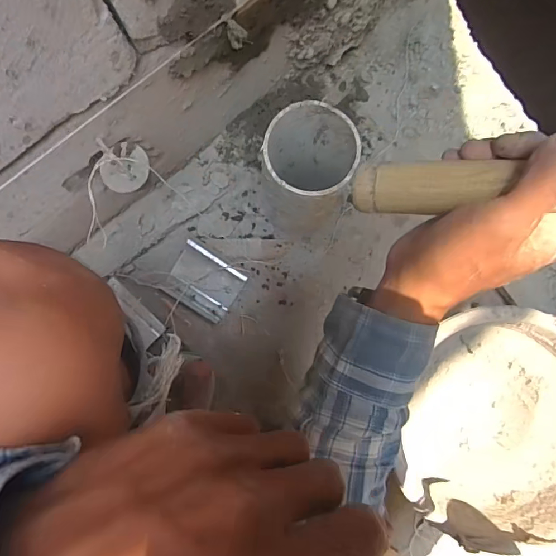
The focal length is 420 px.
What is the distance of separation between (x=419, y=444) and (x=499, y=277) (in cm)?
30.3

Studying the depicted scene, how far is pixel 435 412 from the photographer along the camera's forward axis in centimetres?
47.3

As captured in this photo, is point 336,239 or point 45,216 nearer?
point 45,216

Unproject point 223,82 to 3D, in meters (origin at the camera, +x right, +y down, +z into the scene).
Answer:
(-0.052, -0.187, 0.402)

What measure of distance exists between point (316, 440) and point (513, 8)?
131.0 cm

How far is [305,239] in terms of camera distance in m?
0.573

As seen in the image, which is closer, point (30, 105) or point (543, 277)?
point (30, 105)

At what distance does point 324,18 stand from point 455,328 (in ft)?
1.099

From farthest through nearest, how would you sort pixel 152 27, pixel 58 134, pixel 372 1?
pixel 372 1, pixel 58 134, pixel 152 27

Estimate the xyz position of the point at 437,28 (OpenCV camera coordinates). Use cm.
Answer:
(20.6, -32.2, 54.5)

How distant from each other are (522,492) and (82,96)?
0.569 m

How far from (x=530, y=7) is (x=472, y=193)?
117.9 cm

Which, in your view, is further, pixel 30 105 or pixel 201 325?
pixel 201 325

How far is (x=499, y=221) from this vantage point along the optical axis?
208 millimetres

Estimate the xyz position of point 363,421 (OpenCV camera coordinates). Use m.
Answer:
(0.055, 0.093, 0.274)

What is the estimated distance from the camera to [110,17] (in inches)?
9.60

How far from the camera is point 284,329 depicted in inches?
22.44

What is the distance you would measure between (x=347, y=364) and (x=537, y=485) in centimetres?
35.5

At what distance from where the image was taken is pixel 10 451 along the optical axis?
6.33 inches

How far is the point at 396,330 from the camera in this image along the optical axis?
255 millimetres

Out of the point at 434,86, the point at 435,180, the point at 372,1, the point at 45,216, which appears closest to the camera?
the point at 435,180

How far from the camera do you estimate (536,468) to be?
0.465m

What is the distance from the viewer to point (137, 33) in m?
0.270
